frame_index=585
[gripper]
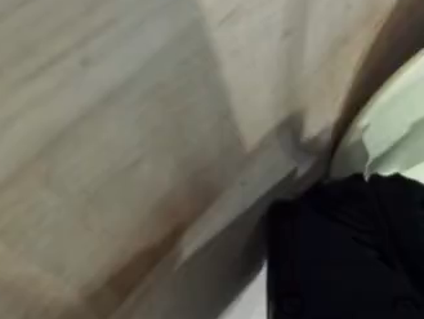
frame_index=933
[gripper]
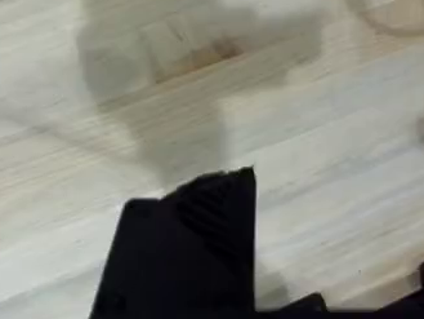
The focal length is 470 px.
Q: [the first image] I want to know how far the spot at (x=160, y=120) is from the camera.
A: around 0.088 metres
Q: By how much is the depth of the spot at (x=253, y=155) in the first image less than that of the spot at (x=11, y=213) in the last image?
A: 0.281 metres
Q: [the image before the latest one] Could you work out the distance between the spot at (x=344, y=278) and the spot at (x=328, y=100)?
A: around 0.058 metres
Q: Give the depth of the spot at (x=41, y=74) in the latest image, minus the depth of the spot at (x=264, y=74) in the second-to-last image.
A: 0.255 metres
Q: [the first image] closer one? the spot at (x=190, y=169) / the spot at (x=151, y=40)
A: the spot at (x=151, y=40)
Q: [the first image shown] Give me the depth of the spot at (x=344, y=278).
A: around 0.134 metres
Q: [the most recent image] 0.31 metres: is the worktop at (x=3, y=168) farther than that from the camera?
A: yep
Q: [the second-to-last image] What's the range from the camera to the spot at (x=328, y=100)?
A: around 0.155 metres
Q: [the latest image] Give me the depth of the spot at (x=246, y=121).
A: around 0.421 metres
